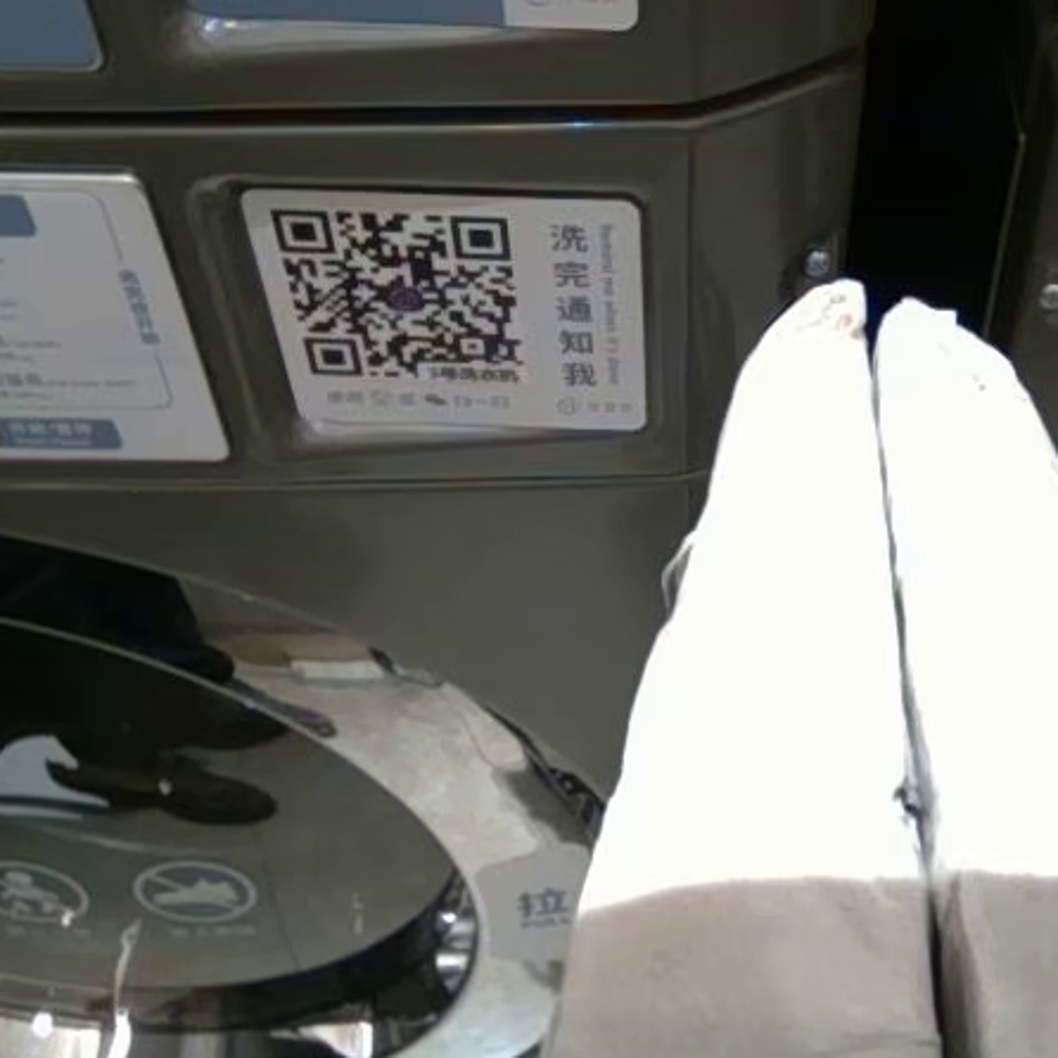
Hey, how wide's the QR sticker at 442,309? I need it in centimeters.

About 10.0 centimeters.

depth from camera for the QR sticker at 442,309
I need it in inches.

About 16.3 inches.

